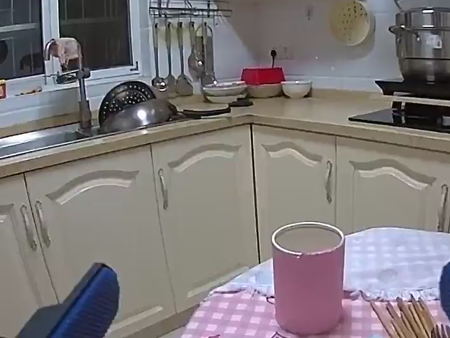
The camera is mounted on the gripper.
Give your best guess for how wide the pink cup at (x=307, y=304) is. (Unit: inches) About 3.0 inches.
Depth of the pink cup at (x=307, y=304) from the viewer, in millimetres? About 404 millimetres.
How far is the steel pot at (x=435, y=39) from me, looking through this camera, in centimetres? About 113.7 centimetres.
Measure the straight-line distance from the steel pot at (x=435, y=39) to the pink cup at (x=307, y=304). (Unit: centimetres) About 101.5 centimetres.
